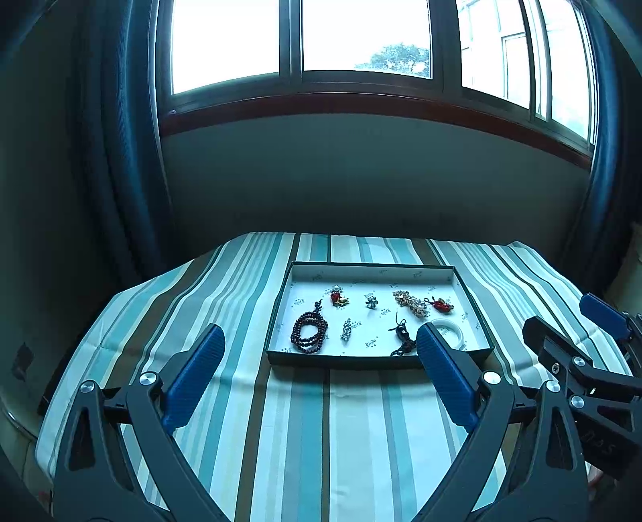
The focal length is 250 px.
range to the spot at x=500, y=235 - 33 in
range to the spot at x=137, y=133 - 21 in
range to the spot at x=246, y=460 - 8 in
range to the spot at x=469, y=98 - 27 in
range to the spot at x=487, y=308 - 15 in
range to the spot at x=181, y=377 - 3 in
